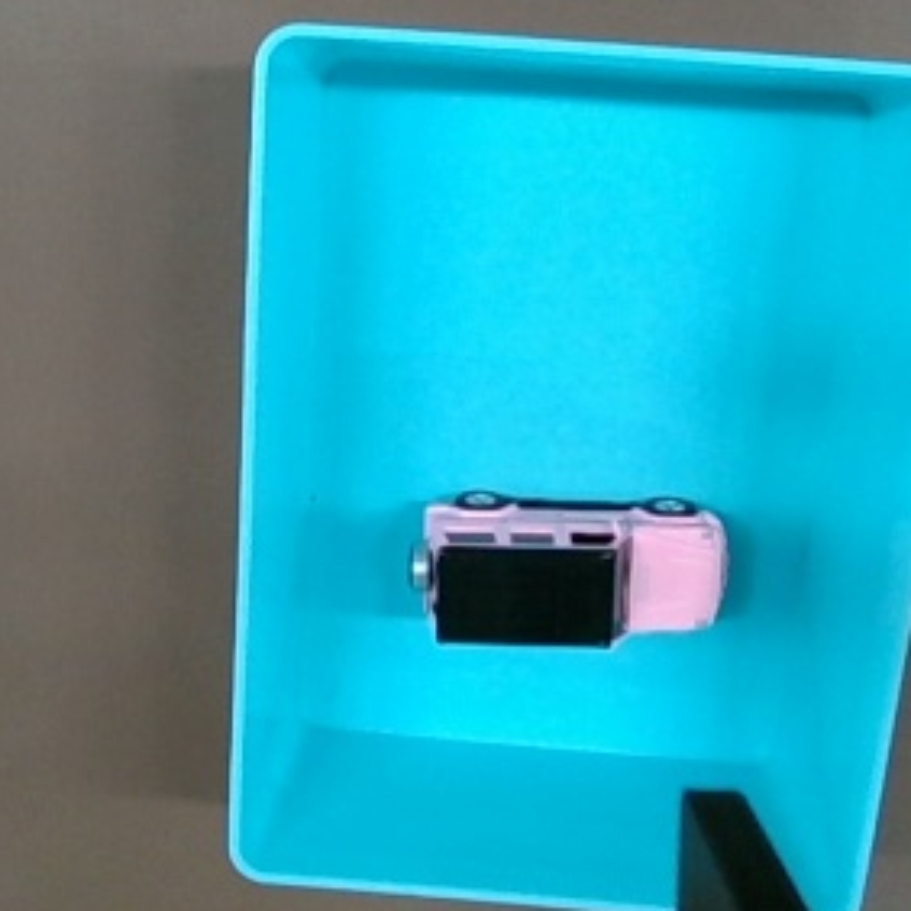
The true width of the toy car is 5.9 cm.
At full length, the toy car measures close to 12.8 cm.
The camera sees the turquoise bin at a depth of 51.6 cm.
